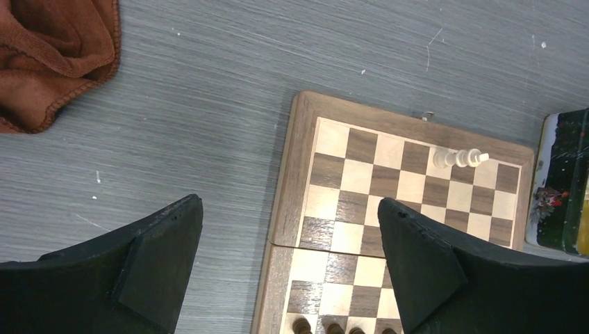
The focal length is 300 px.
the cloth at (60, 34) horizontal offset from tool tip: 18 cm left
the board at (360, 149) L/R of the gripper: right
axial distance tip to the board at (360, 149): 12 cm
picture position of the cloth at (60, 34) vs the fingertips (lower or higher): higher
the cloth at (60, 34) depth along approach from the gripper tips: 15 cm
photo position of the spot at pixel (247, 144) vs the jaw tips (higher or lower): higher
